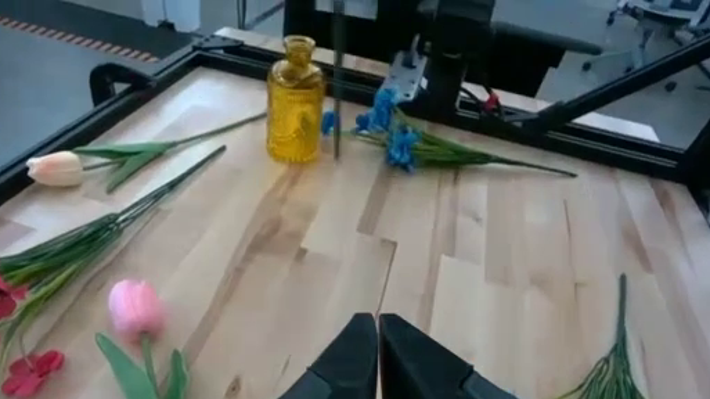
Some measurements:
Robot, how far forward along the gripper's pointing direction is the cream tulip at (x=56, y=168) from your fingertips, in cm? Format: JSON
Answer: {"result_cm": 32}
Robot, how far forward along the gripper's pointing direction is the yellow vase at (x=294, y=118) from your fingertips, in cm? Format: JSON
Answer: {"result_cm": 41}
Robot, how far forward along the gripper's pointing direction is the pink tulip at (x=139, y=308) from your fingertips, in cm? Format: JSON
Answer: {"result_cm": 19}
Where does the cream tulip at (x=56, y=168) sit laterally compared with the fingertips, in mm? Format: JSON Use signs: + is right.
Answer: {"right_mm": -276}
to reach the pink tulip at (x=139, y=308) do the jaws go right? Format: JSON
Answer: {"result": false}
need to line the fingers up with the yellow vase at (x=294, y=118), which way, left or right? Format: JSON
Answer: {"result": "left"}
